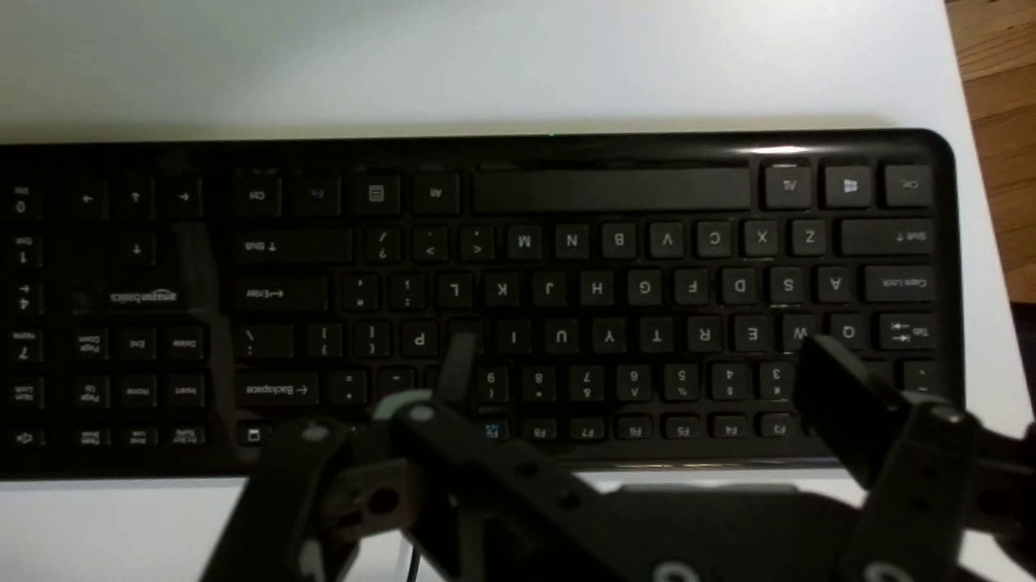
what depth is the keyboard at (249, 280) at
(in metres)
0.237
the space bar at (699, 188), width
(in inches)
0.6
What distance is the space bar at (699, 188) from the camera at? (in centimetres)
23.5
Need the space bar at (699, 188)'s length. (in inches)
4.3
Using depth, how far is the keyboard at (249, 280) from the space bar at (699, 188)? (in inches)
7.2
